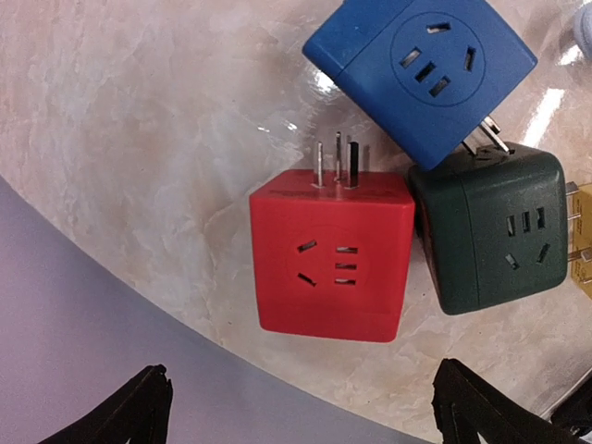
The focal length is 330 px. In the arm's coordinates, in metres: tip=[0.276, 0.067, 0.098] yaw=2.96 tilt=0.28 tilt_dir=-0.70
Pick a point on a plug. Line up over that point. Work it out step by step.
Plug: pixel (331, 263)
Spot straight below the gripper: (320, 324)
Offset right in the image ≈ 0.004 m
Offset up in the image ≈ 0.027 m
Image right, in the arm's axes = (cos(yaw), sin(yaw)) = (cos(2.96), sin(2.96)) = (-0.984, 0.181)
Image up, in the arm's axes = (-sin(yaw), cos(yaw)) = (-0.181, -0.984)
Move = offset right * image right + offset up * image up = 0.004 * (-0.984, 0.181) + 0.027 * (-0.181, -0.984) = (-0.009, -0.026) m
New position = tip + move = (0.276, 0.067) + (-0.009, -0.026) = (0.267, 0.041) m
Distance to move = sqrt((-0.009)^2 + (-0.026)^2) = 0.028 m
Already lined up (within 0.02 m)? 0.028 >= 0.02, so no
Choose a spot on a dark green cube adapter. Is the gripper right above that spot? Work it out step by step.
Dark green cube adapter: pixel (492, 217)
Spot straight below the gripper: (320, 324)
Offset right in the image ≈ 0.061 m
Offset up in the image ≈ 0.046 m
Image right, in the arm's axes = (cos(yaw), sin(yaw)) = (cos(2.96), sin(2.96)) = (-0.984, 0.181)
Image up, in the arm's axes = (-sin(yaw), cos(yaw)) = (-0.181, -0.984)
Move = offset right * image right + offset up * image up = 0.061 * (-0.984, 0.181) + 0.046 * (-0.181, -0.984) = (-0.068, -0.034) m
New position = tip + move = (0.276, 0.067) + (-0.068, -0.034) = (0.208, 0.033) m
Distance to move = sqrt((-0.068)^2 + (-0.034)^2) = 0.076 m
Lined up (within 0.02 m)? 0.076 >= 0.02, so no
